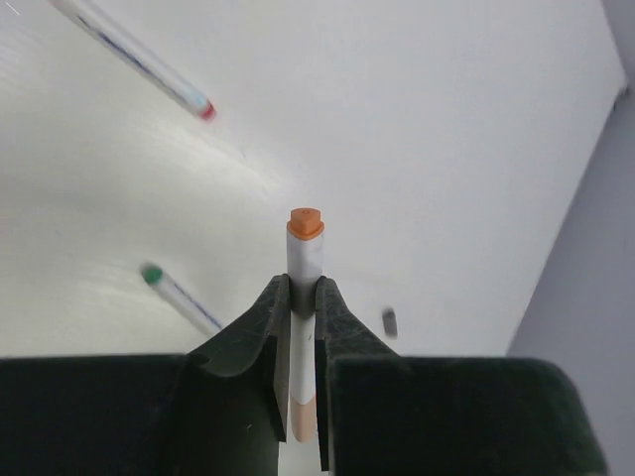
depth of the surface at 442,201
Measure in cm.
roughly 42 cm
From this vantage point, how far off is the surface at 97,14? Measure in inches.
roughly 8 in
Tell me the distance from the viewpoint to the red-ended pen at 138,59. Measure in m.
roughly 0.21 m
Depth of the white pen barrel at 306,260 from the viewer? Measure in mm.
roughly 135 mm
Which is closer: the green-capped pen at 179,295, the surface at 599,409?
the green-capped pen at 179,295
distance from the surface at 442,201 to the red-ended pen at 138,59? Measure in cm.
roughly 32 cm
